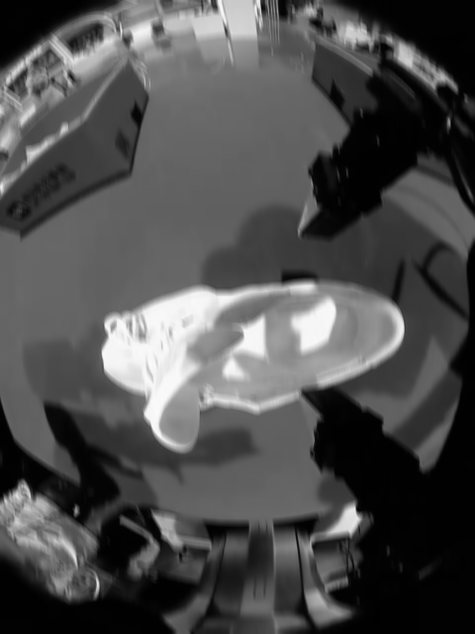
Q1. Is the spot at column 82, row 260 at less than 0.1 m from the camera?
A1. nope

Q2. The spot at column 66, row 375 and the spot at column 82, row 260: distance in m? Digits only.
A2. 0.197

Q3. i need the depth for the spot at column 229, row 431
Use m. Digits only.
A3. 0.235

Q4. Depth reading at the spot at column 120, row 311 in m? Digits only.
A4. 0.256

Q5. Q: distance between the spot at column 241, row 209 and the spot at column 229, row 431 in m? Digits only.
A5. 0.277

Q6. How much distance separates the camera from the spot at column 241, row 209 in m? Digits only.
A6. 0.237

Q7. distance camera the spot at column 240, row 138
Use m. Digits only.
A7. 0.238

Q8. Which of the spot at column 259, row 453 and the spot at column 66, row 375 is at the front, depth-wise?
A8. spot at column 259, row 453

